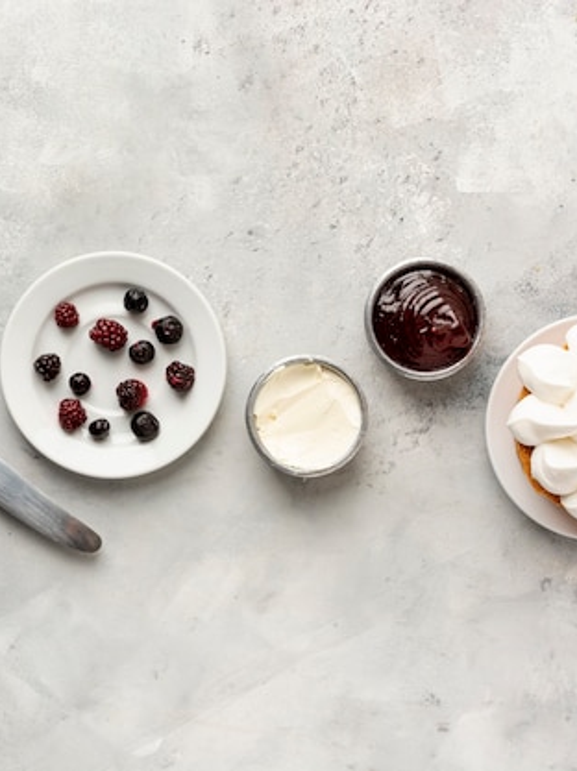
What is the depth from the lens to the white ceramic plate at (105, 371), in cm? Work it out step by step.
Edges: (0, 365), (227, 365)
Physical size parallel to the image plane ≈ 13.3 cm
Size in the image = 227 − 0 = 227 px
Focal length ≈ 1510 px
Depth = focal length × physical size / size in the image = 1510 × 13.3 / 227 = 88.5 cm
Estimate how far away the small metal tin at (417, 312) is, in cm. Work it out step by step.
Edges: (424, 258), (424, 381)
Physical size parallel to the image plane ≈ 7.1 cm
Size in the image = 381 − 258 = 123 px
Depth = focal length × physical size / size in the image = 1510 × 7.1 / 123 = 87.2 cm
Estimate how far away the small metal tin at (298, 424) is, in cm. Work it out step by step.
Edges: (305, 355), (305, 479)
Physical size parallel to the image plane ≈ 7.1 cm
Size in the image = 479 − 355 = 124 px
Depth = focal length × physical size / size in the image = 1510 × 7.1 / 124 = 86.5 cm
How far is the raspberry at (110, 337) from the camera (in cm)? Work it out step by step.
Edges: (89, 334), (128, 334)
Physical size parallel to the image plane ≈ 2.3 cm
Size in the image = 128 − 89 = 39 px
Depth = focal length × physical size / size in the image = 1510 × 2.3 / 39 = 89.1 cm
